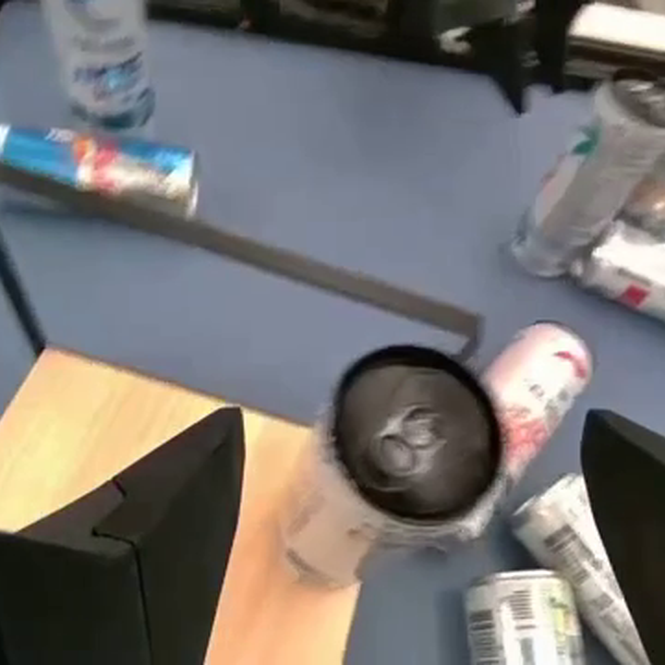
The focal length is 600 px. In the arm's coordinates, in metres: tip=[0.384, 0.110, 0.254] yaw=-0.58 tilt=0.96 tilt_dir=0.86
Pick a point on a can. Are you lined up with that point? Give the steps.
Can: at (403, 444)
Going straight down, the gripper lands at: (313, 614)
Gap right in the image ≈ 0.010 m
Gap up in the image ≈ 0.022 m
Image right, in the arm's axes = (cos(yaw), sin(yaw)) = (cos(-0.58), sin(-0.58)) = (0.836, -0.548)
Image up, in the arm's axes = (-sin(yaw), cos(yaw)) = (0.548, 0.836)
Move = gap right * image right + gap up * image up = 0.010 * (0.836, -0.548) + 0.022 * (0.548, 0.836) = (0.020, 0.013) m
Goal = tip + move = (0.384, 0.110) + (0.020, 0.013) = (0.404, 0.123) m
Length of the move = sqrt(0.020^2 + 0.013^2) = 0.024 m
Lined up (within 0.02 m)? 0.024 >= 0.02, so no
